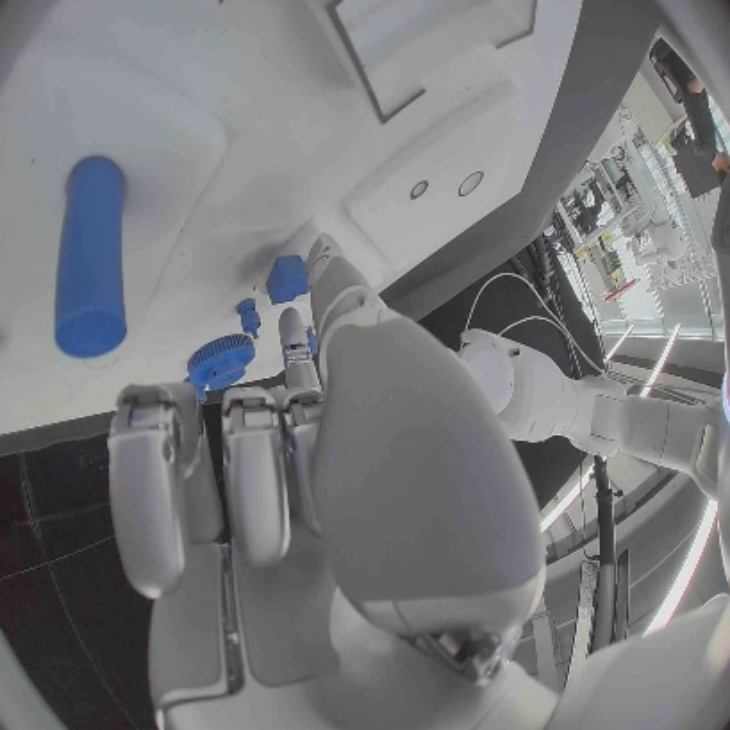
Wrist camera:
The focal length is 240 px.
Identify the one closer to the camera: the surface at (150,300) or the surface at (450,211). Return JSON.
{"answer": "surface at (150,300)"}
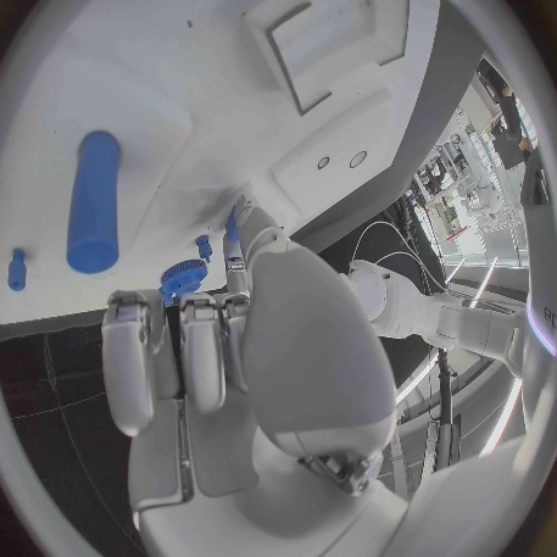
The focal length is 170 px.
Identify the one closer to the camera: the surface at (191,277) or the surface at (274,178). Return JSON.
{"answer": "surface at (274,178)"}
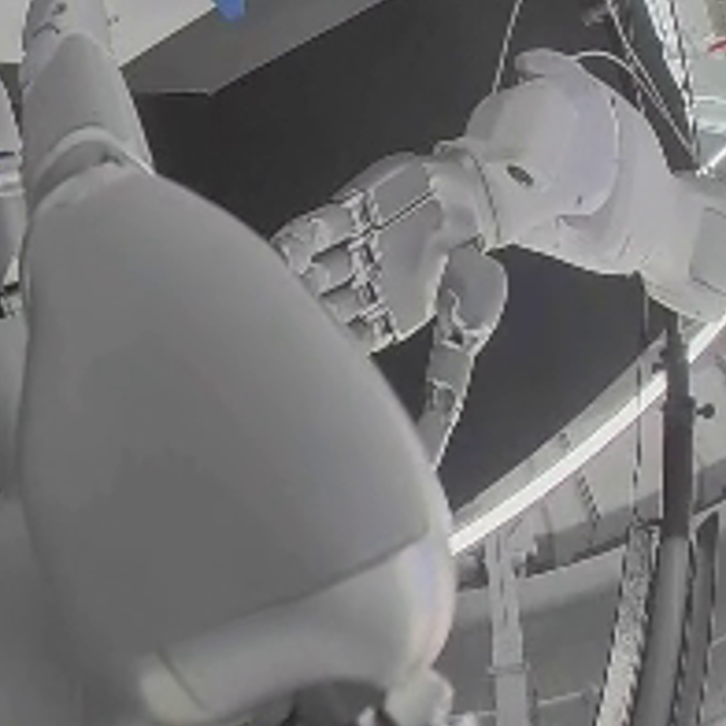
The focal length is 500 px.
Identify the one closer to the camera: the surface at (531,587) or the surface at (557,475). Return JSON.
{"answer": "surface at (557,475)"}
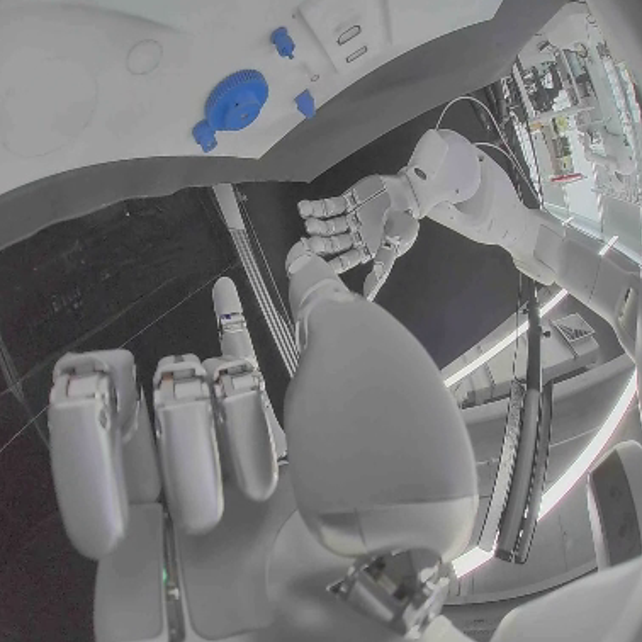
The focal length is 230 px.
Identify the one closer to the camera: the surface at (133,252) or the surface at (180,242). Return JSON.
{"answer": "surface at (133,252)"}
